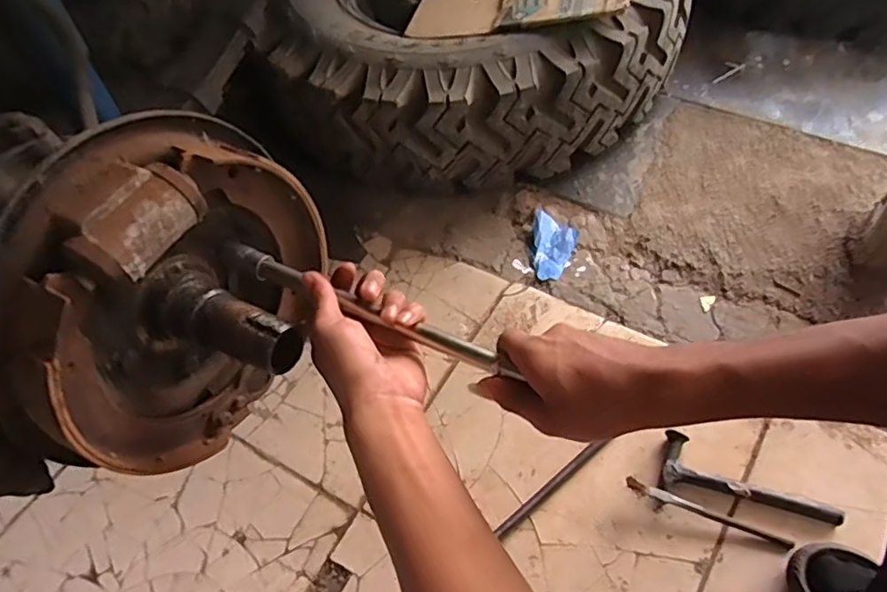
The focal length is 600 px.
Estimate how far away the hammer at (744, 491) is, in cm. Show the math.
Edge pixels: (664, 434), (844, 521)
True span across the line of sight ≈ 24.0 cm
Apparent span = √((844 - 664)² + (521 - 434)²) = 200 px
Depth = focal length · true span / apparent span = 600 · 24.0 / 200 = 72.0 cm
